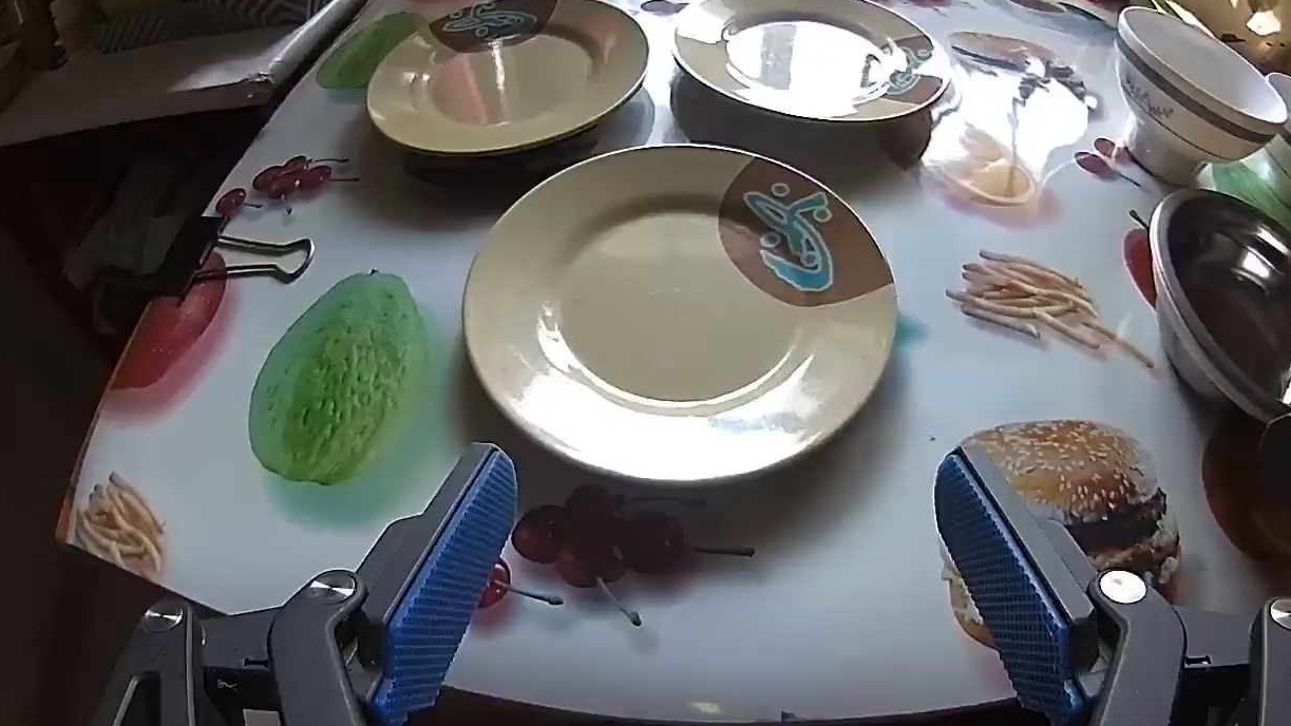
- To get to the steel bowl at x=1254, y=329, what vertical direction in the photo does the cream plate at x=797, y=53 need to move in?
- down
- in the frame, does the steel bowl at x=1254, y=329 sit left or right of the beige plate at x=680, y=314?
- right
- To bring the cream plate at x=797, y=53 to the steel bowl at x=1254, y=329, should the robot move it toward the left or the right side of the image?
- right
